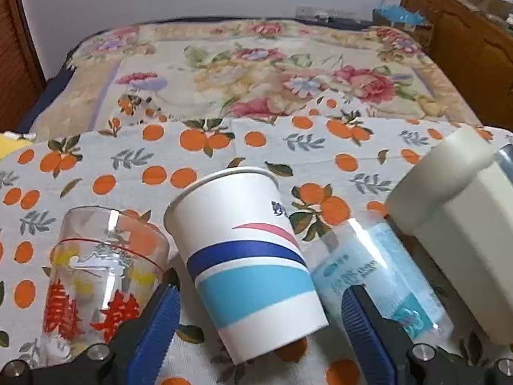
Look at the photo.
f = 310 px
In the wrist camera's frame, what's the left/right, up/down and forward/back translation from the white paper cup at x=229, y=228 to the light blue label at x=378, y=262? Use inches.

right by 2.8; down by 0.7; forward by 0.1

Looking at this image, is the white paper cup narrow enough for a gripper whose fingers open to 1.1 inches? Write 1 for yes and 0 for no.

0

